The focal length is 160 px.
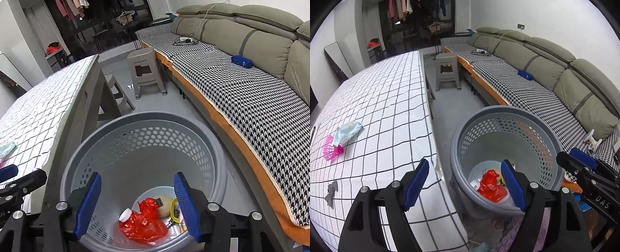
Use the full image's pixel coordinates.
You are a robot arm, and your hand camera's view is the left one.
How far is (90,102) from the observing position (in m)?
0.555

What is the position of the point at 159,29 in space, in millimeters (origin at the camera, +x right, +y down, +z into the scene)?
(130, -1759, 2436)

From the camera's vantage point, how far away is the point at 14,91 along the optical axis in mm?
1685

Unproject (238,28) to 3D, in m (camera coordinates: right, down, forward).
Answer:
(0.762, -0.870, 1.032)

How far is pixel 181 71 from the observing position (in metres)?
1.129

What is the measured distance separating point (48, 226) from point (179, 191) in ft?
0.281

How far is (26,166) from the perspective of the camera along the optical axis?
23.9cm

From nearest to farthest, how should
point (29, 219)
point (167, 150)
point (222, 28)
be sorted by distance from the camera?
point (29, 219) < point (167, 150) < point (222, 28)

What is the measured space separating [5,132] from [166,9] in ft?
12.769

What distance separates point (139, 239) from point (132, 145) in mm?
222

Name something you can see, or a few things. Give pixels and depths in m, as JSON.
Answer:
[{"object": "grey perforated bin", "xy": [144, 124], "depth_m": 0.323}, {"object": "red plastic bag", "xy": [143, 226], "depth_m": 0.300}, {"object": "pale blue wrapper", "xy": [4, 149], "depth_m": 0.275}, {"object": "white-capped bottle", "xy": [125, 215], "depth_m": 0.328}]

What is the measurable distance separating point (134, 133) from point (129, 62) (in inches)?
55.89

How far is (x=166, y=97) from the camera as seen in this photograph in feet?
5.494

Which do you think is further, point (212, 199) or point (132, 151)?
point (132, 151)

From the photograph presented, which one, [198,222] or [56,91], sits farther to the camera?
[56,91]

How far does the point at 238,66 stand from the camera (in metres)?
0.960

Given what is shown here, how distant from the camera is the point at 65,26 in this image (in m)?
2.682

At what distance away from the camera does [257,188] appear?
1.797 ft
